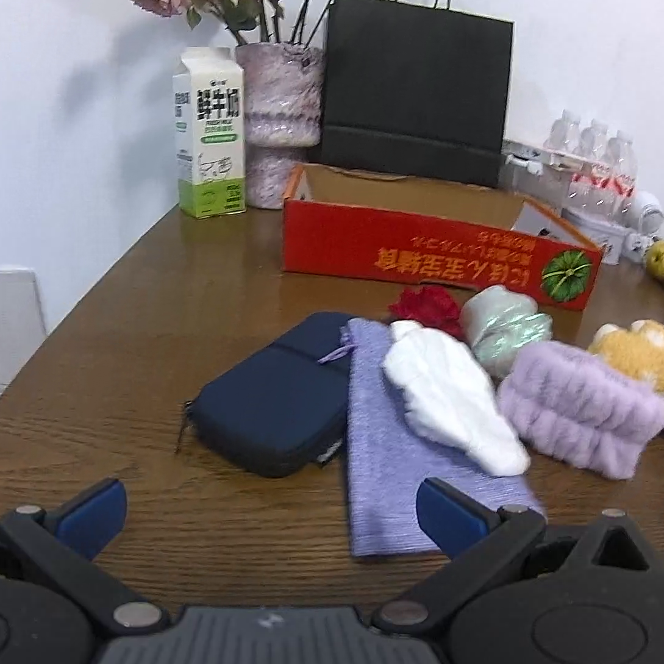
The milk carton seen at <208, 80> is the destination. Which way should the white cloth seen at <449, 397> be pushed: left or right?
Left.
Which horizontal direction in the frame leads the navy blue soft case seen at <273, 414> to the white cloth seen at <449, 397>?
Right.
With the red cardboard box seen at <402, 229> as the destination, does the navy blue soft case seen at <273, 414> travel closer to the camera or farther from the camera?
Farther.
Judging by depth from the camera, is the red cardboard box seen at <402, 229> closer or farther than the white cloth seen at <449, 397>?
Farther.
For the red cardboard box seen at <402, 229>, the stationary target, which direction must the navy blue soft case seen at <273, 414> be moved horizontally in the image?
Right.
